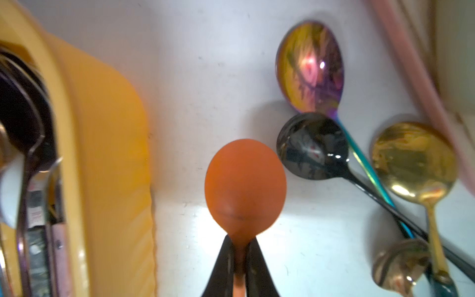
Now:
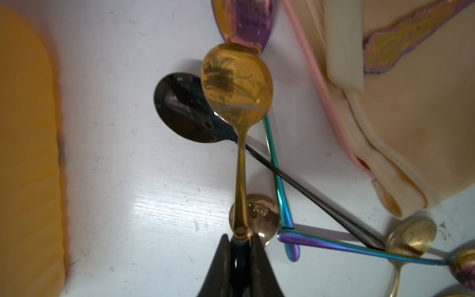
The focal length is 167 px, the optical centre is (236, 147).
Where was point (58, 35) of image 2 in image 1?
[149, 86]
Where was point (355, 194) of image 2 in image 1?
out of view
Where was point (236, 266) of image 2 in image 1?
moved
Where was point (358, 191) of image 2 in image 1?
out of view
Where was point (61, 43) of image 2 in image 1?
[152, 94]
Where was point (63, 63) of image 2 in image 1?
[154, 112]
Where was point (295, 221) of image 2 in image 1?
hidden
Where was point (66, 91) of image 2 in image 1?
[156, 139]
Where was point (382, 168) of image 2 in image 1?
out of view
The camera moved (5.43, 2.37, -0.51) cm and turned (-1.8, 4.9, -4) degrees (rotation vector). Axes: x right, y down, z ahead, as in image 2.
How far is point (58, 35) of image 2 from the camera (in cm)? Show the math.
Match in image 1: (149, 86)
Lens distortion: small, but non-square pixels can throw off triangulation
Depth ~ 11.2 cm
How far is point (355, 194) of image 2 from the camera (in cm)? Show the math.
Match in image 1: out of view, so can't triangulate
Depth ~ 13.6 cm
